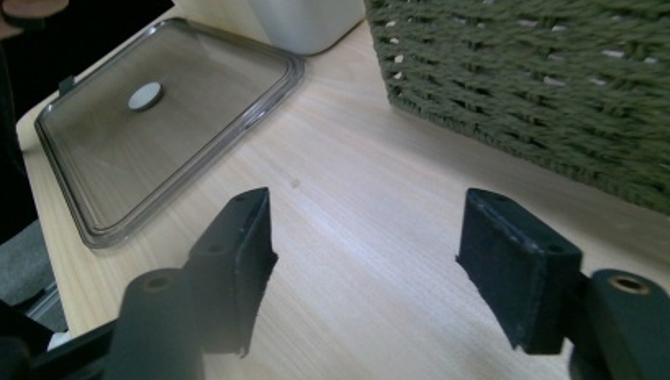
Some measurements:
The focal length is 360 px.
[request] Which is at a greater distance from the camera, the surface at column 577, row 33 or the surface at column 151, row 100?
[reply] the surface at column 151, row 100
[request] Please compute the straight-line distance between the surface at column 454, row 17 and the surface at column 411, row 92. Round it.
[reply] 6 cm
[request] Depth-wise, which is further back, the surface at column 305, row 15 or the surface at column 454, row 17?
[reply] the surface at column 305, row 15
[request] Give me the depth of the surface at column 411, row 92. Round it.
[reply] 20 cm
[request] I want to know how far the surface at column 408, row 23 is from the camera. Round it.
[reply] 16 cm
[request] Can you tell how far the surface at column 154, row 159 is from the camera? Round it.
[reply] 28 cm
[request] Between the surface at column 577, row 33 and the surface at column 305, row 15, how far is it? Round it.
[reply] 19 cm
